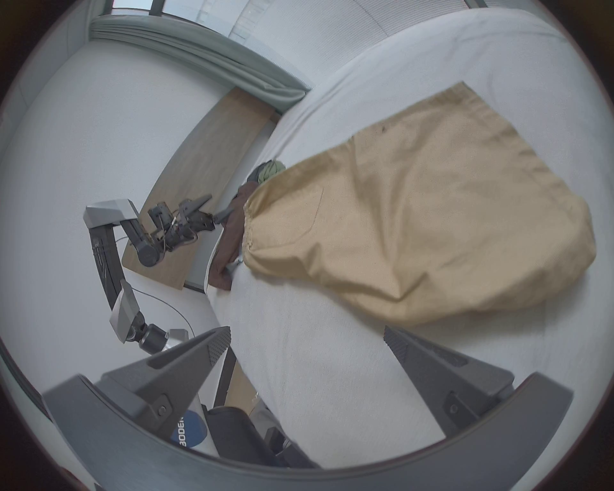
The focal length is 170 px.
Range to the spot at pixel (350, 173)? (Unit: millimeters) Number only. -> 228
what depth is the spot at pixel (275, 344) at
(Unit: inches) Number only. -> 8.6
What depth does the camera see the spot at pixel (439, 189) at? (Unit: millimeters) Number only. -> 125
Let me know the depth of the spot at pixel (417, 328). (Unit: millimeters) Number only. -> 103
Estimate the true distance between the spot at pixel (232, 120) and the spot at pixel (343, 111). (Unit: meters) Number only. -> 1.019
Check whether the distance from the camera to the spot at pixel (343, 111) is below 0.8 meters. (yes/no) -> yes
